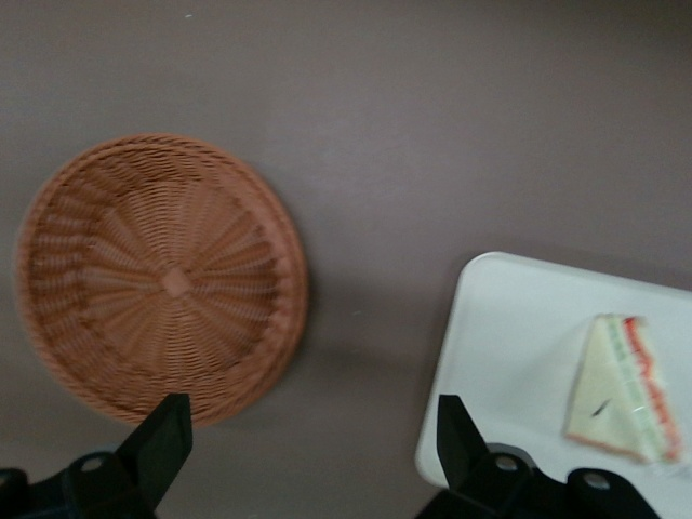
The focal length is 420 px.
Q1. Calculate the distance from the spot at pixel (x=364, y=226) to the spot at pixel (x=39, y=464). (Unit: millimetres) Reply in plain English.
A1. Straight-line distance, the spot at pixel (x=364, y=226) to the spot at pixel (x=39, y=464): 475mm.

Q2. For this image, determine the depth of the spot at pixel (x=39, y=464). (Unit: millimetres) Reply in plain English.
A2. The spot at pixel (x=39, y=464) sits 495mm from the camera.

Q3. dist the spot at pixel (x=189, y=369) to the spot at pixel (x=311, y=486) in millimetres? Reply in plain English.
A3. Straight-line distance, the spot at pixel (x=189, y=369) to the spot at pixel (x=311, y=486): 194mm.

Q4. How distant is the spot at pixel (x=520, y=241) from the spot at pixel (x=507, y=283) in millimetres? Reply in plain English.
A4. The vector from the spot at pixel (x=507, y=283) to the spot at pixel (x=520, y=241) has a length of 46mm.

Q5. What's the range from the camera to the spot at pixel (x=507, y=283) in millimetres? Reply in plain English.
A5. The spot at pixel (x=507, y=283) lies at roughly 442mm from the camera.

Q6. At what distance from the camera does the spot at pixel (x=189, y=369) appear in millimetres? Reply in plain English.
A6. The range from the camera to the spot at pixel (x=189, y=369) is 458mm.

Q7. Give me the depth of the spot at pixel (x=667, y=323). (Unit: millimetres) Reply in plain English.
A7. The spot at pixel (x=667, y=323) sits 437mm from the camera.

